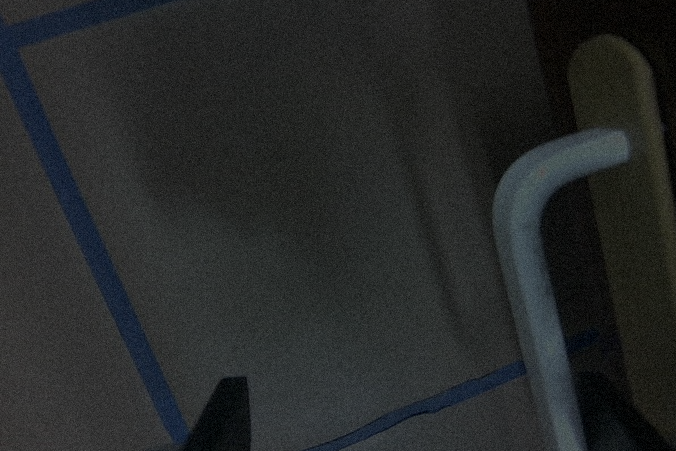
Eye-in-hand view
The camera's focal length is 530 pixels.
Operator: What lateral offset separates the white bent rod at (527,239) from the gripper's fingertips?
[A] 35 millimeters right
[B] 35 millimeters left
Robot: [A]
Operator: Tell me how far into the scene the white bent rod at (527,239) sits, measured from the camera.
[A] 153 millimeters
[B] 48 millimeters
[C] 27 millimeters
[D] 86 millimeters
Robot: [A]
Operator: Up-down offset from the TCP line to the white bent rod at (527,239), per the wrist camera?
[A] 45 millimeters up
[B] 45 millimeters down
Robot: [A]
